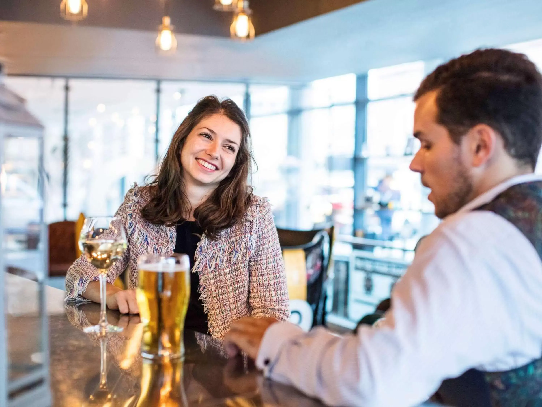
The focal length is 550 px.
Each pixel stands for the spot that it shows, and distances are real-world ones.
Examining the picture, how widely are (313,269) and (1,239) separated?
2916 millimetres

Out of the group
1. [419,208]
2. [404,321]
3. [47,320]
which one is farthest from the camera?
[419,208]

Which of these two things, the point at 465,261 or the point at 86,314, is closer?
the point at 465,261

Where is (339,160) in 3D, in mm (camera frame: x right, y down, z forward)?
(1020, -630, 8070)

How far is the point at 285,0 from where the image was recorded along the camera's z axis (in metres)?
5.06

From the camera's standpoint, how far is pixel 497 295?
78 cm

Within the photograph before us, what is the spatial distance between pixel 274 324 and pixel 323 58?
5874 mm

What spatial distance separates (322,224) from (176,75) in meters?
3.06

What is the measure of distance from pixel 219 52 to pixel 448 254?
5.80 metres

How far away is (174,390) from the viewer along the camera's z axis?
75 cm

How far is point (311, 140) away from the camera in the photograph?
8.66 metres

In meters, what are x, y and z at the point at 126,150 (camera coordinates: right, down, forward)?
(-2.21, -0.81, 8.32)

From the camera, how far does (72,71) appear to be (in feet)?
24.2

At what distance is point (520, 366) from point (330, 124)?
755cm

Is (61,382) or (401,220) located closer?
(61,382)

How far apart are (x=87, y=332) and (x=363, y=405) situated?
2.01 feet

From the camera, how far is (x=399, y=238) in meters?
7.07

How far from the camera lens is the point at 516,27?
492 cm

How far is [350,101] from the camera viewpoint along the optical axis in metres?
7.83

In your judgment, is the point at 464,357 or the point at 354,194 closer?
the point at 464,357

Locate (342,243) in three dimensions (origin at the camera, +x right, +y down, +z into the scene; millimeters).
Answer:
(990, 545, 7496)

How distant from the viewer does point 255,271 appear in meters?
1.74

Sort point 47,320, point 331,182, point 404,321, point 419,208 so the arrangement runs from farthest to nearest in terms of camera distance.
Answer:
point 331,182 > point 419,208 > point 47,320 > point 404,321
